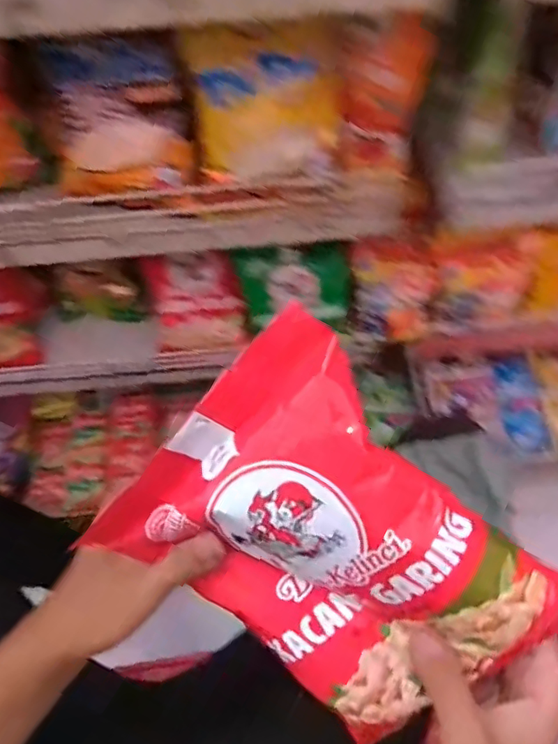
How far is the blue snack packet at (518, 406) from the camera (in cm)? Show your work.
Opposite edges: (507, 357), (532, 455)
True size ≈ 15.8 cm
Apparent size = √((532 − 507)² + (455 − 357)²) = 101 px
Focal length ≈ 560 px
Distance from the camera = focal length × true size ÷ apparent size = 560 × 15.8 ÷ 101 = 87.6 cm
